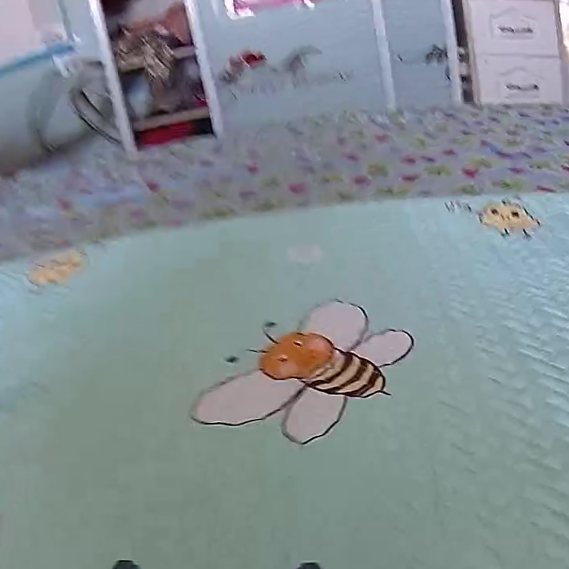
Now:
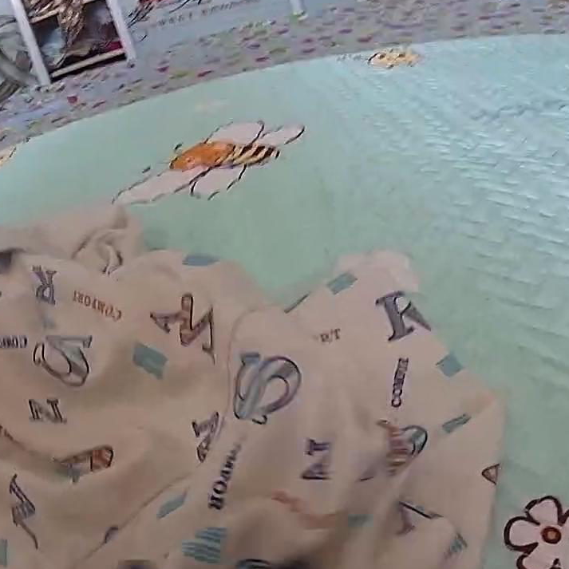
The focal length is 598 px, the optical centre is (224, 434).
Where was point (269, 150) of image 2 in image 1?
[374, 373]
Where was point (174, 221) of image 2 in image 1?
[263, 480]
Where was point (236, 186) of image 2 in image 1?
[336, 433]
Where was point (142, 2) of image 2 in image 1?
[233, 64]
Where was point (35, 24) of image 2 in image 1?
[122, 72]
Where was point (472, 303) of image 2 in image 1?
out of view
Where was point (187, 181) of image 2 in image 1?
[280, 402]
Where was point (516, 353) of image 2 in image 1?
out of view
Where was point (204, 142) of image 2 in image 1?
[300, 329]
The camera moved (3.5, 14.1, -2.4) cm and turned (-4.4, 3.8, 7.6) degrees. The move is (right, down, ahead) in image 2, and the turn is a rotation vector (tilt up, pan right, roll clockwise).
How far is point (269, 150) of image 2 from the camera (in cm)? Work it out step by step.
Same point in image 1: (374, 373)
Lens distortion: too large to triangulate
Depth ≈ 44.5 cm
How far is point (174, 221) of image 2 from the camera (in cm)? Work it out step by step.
Same point in image 1: (263, 480)
Lens distortion: too large to triangulate
Depth ≈ 38.3 cm
